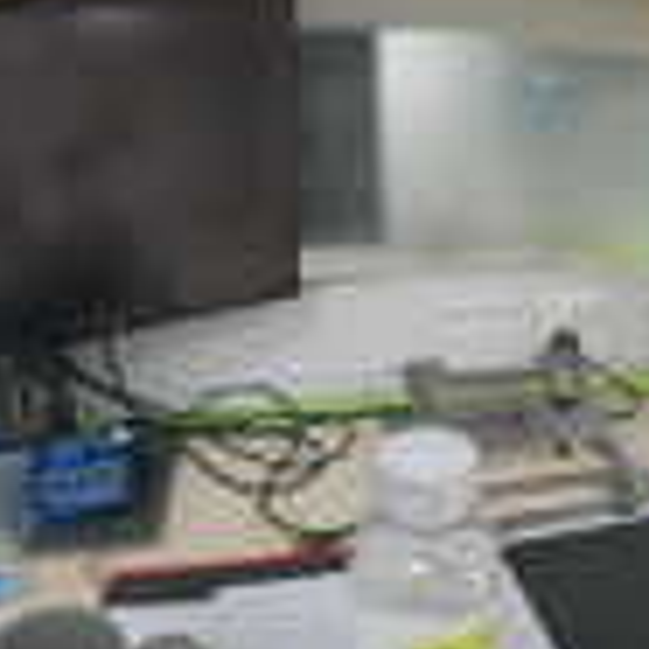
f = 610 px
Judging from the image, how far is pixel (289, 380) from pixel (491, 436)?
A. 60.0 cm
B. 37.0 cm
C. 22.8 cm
C.
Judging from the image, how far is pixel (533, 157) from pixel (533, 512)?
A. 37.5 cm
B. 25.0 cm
A.
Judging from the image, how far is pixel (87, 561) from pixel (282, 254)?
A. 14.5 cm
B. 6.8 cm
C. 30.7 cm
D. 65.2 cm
C.
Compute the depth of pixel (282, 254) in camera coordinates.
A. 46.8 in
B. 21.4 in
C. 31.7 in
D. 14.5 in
B.
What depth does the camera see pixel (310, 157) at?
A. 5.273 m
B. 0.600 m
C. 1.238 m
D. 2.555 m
B.
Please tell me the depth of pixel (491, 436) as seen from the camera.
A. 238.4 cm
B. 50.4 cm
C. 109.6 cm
B.
